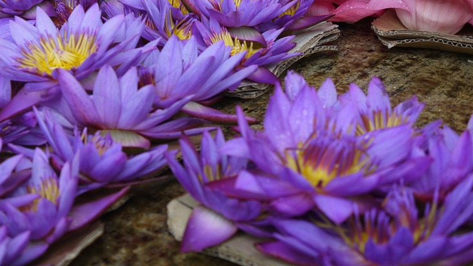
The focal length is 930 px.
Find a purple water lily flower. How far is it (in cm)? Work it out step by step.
Position in the image: (321, 153)
Opposite edges: (239, 147), (427, 162)
Span in pixels = √((427 - 239)² + (162 - 147)²) = 189 px
True span ≈ 11.8 cm
Depth = focal length × true span / span in pixels = 930 × 11.8 / 189 = 58.1 cm
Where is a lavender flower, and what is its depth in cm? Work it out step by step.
Position in the image: (121, 108)
Opposite edges: (62, 92), (198, 130)
Span in pixels = √((198 - 62)² + (130 - 92)²) = 141 px
True span ≈ 9.6 cm
Depth = focal length × true span / span in pixels = 930 × 9.6 / 141 = 63.3 cm
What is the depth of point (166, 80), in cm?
66.7
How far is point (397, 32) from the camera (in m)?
0.829
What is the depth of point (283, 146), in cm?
59.9
